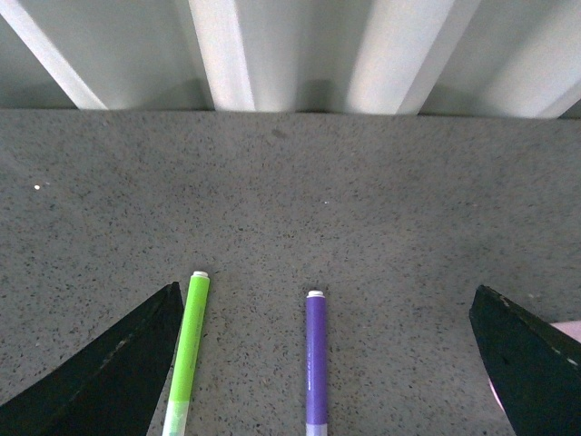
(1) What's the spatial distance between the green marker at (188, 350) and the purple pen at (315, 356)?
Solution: 97 millimetres
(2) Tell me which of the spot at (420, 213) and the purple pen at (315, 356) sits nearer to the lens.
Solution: the purple pen at (315, 356)
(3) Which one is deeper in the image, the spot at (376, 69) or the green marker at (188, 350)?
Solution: the spot at (376, 69)
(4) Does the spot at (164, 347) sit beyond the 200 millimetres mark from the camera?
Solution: no
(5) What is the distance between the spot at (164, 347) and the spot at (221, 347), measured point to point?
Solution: 212 millimetres
